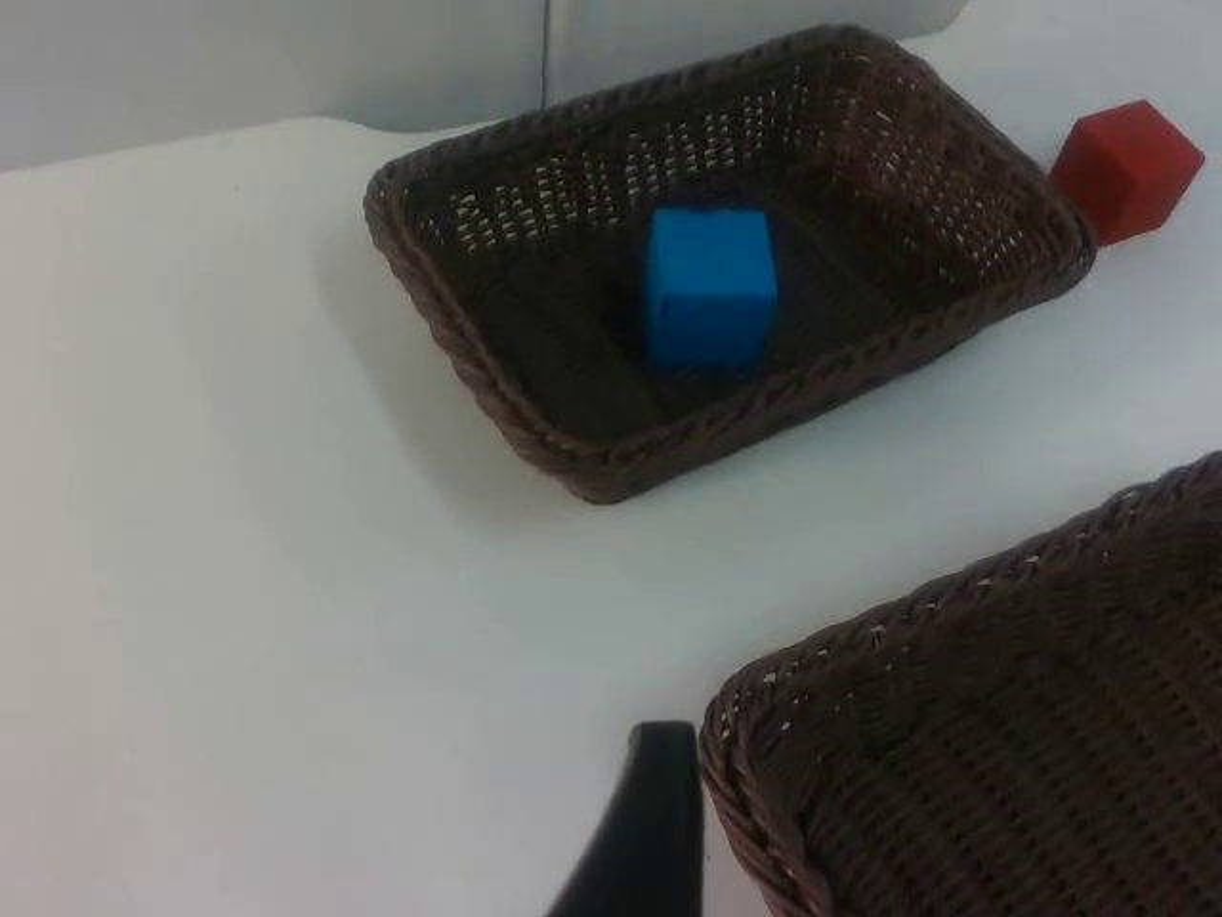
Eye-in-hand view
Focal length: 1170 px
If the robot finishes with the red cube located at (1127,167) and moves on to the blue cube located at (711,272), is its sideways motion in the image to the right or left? left
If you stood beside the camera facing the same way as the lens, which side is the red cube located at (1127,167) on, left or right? right
